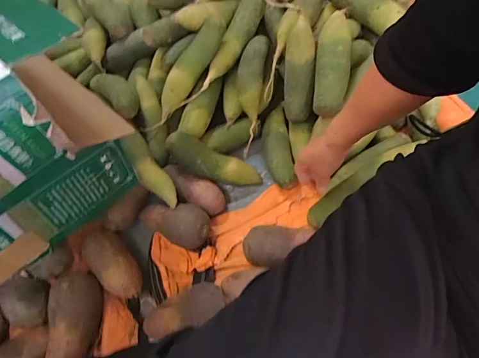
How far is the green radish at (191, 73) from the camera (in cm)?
70.5
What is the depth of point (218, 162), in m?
0.68
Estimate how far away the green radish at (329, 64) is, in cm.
66.2
